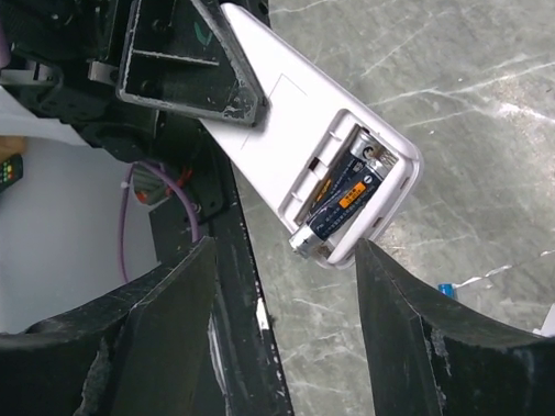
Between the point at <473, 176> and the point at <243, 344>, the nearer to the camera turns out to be the point at <473, 176>.
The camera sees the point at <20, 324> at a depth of 643 mm.
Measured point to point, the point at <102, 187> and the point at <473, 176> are 470 mm apart.
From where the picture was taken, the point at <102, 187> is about 595 mm away.
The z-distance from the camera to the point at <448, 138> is 349 mm.
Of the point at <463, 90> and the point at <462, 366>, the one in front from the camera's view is the point at <462, 366>.
